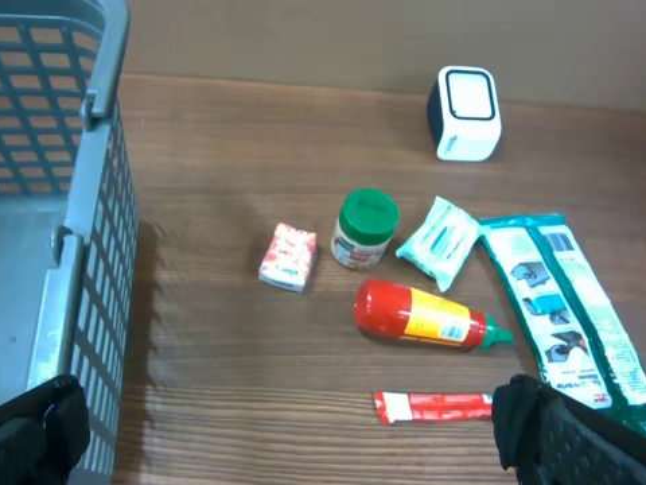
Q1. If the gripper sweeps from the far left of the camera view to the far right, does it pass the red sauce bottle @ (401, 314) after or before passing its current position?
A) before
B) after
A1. B

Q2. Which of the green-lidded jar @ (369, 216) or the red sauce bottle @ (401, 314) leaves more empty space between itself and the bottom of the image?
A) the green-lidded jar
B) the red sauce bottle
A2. A

